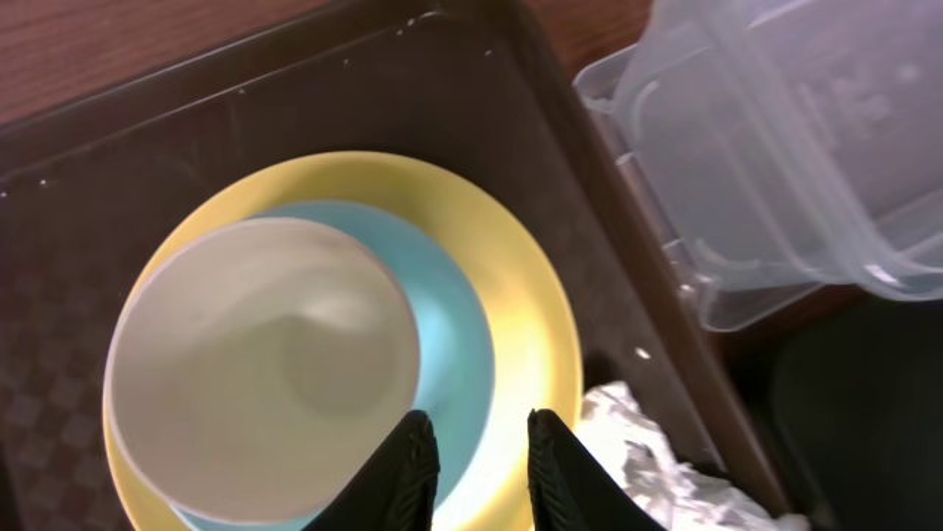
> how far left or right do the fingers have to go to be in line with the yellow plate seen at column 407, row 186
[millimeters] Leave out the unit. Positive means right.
-29
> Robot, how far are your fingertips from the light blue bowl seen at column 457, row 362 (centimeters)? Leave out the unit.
7.0
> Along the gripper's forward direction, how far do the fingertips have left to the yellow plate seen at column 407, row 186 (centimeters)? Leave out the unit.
12.8
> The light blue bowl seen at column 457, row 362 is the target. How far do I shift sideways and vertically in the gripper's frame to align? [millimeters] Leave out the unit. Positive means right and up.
-5, -30
